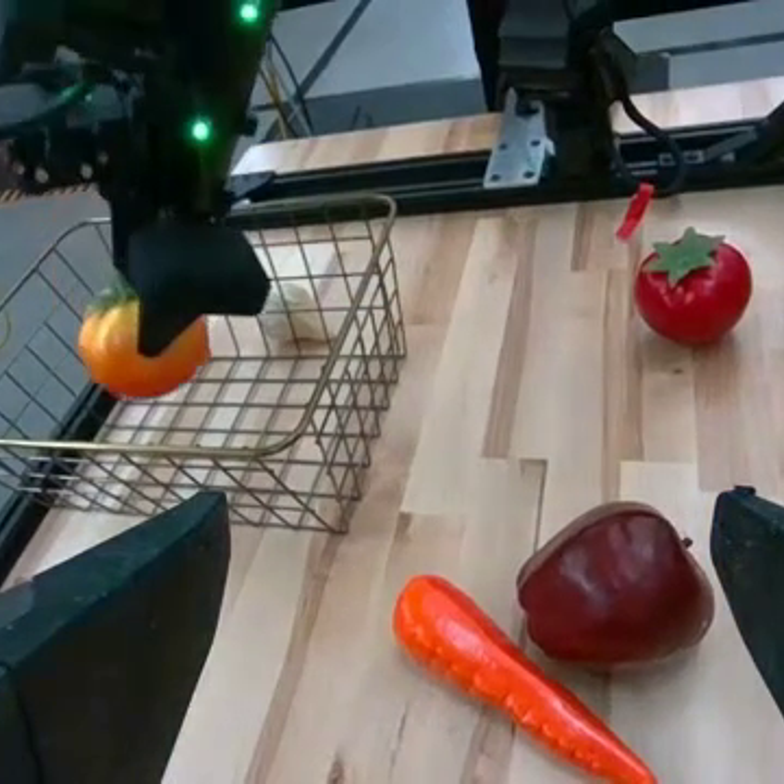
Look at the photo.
To reach the dark red apple, does the orange carrot need to go left or right, judging by the image?
A) left
B) right
B
Based on the photo, is the dark red apple too wide to grip with fingers that open to 5.1 in?
A) Yes
B) No
B
